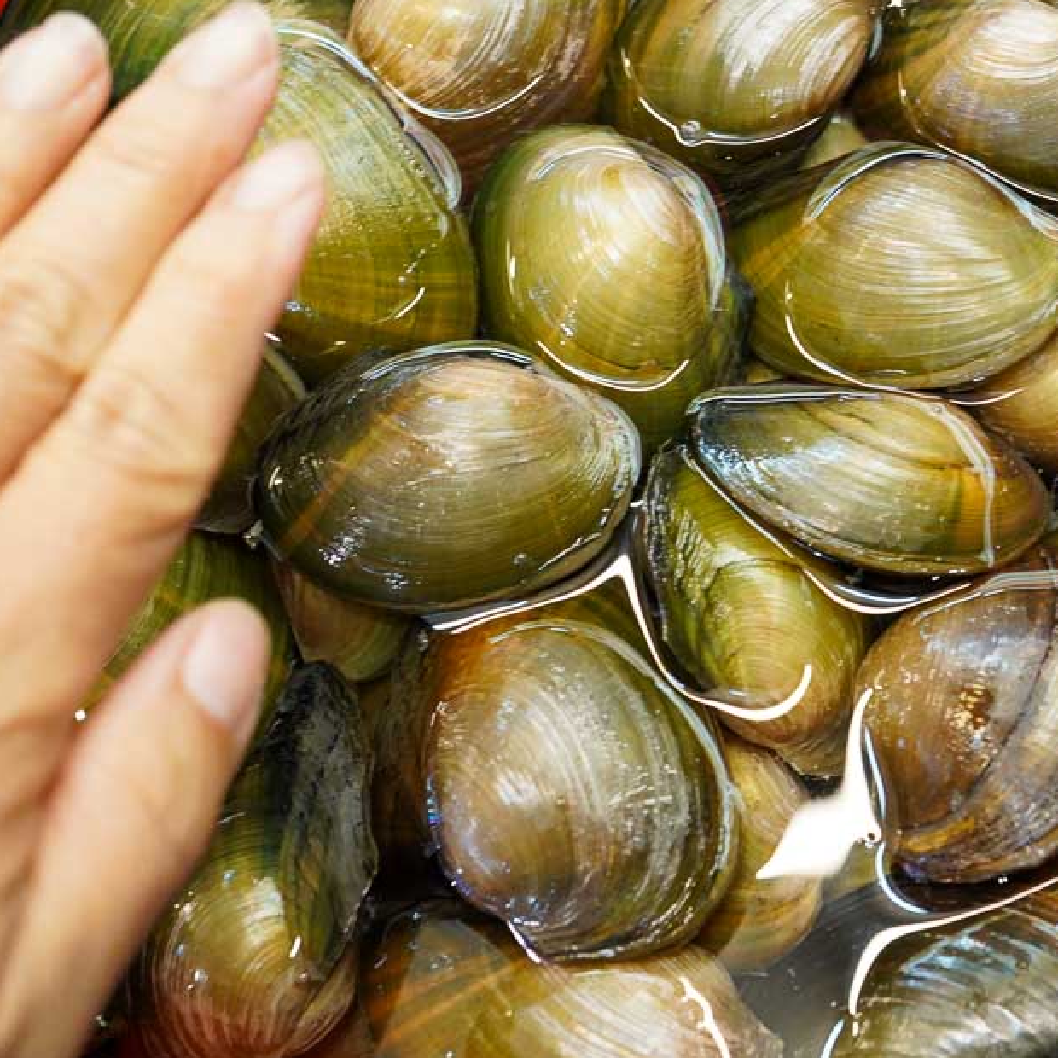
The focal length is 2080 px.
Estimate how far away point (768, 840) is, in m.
0.323
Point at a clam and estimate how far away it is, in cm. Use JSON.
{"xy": [260, 920], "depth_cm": 29.5}
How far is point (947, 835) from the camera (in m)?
0.316
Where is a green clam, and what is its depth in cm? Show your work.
Position in the image: (446, 478)
Edge pixels: (258, 499), (639, 458)
Span in the image = sqrt((639 - 258)^2 + (499 - 458)^2) = 383 px
True span ≈ 5.8 cm
Depth = focal length * true span / span in the image = 2080 * 5.8 / 383 = 31.5 cm
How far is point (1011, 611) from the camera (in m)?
0.323
